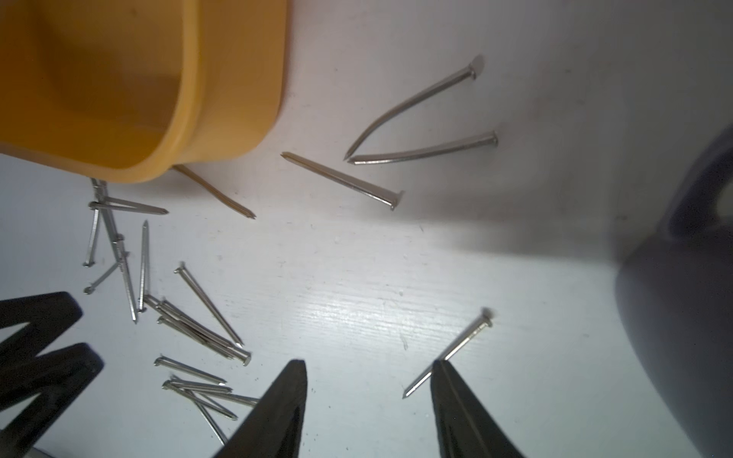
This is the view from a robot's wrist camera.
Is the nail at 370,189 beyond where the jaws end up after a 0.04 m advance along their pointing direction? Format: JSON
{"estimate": true}
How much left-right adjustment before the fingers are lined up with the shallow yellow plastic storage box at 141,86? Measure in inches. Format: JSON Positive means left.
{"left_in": 6.1}
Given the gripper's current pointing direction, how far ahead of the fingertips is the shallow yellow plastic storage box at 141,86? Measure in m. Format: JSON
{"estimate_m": 0.131}
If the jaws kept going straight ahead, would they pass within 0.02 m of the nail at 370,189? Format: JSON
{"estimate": false}
